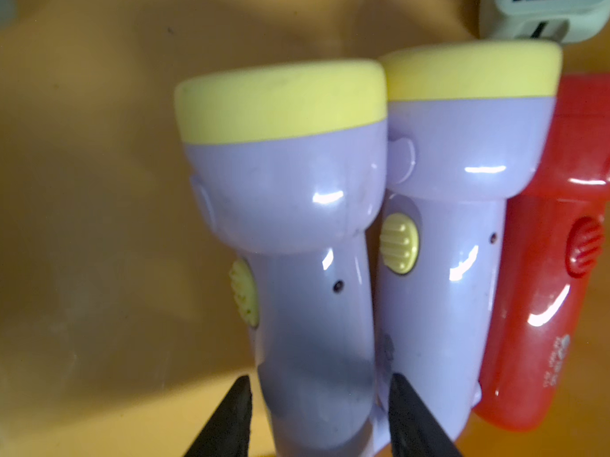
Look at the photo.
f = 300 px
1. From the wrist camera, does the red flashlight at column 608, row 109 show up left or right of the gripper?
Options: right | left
right
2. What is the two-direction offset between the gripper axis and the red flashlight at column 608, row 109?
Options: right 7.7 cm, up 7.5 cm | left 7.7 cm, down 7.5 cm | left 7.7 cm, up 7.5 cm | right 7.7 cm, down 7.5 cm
right 7.7 cm, up 7.5 cm
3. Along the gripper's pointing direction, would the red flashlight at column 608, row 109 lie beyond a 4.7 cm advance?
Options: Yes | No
No
